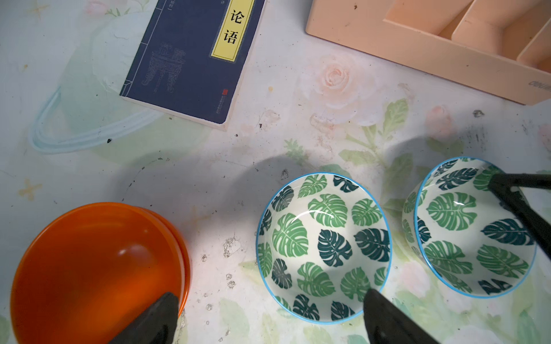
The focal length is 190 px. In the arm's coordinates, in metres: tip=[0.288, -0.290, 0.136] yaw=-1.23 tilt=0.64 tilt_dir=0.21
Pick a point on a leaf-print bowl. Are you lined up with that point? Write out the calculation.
Leaf-print bowl: pixel (324, 242)
Going straight down, the gripper lands at: (262, 257)
Gap right in the image ≈ 0.072 m
Gap up in the image ≈ 0.005 m
Image right, in the arm's axes = (cos(yaw), sin(yaw)) = (cos(-1.23), sin(-1.23)) = (0.334, -0.942)
Image up, in the arm's axes = (-sin(yaw), cos(yaw)) = (0.942, 0.334)
Move = gap right × image right + gap up × image up = 0.072 × (0.334, -0.942) + 0.005 × (0.942, 0.334) = (0.029, -0.066) m
New position = tip + move = (0.288, -0.290) + (0.029, -0.066) = (0.317, -0.356) m
Length of the move = √(0.029² + (-0.066)²) = 0.072 m
Lined up (within 0.02 m)? 0.072 ≥ 0.02, so no
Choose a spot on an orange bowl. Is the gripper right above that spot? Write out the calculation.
Orange bowl: pixel (106, 258)
Going straight down, the gripper lands at: (262, 257)
Gap right in the image ≈ -0.141 m
Gap up in the image ≈ -0.001 m
Image right, in the arm's axes = (cos(yaw), sin(yaw)) = (cos(-1.23), sin(-1.23)) = (0.334, -0.942)
Image up, in the arm's axes = (-sin(yaw), cos(yaw)) = (0.942, 0.334)
Move = gap right × image right + gap up × image up = -0.141 × (0.334, -0.942) + (-0.001) × (0.942, 0.334) = (-0.048, 0.132) m
New position = tip + move = (0.288, -0.290) + (-0.048, 0.132) = (0.240, -0.158) m
Length of the move = √((-0.048)² + 0.132²) = 0.140 m
Lined up (within 0.02 m)? 0.140 ≥ 0.02, so no
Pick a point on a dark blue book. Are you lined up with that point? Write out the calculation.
Dark blue book: pixel (182, 79)
Going straight down, the gripper lands at: (262, 257)
Gap right in the image ≈ -0.091 m
Gap up in the image ≈ 0.181 m
Image right, in the arm's axes = (cos(yaw), sin(yaw)) = (cos(-1.23), sin(-1.23)) = (0.334, -0.942)
Image up, in the arm's axes = (-sin(yaw), cos(yaw)) = (0.942, 0.334)
Move = gap right × image right + gap up × image up = -0.091 × (0.334, -0.942) + 0.181 × (0.942, 0.334) = (0.140, 0.146) m
New position = tip + move = (0.288, -0.290) + (0.140, 0.146) = (0.428, -0.144) m
Length of the move = √(0.140² + 0.146²) = 0.202 m
Lined up (within 0.02 m)? 0.202 ≥ 0.02, so no
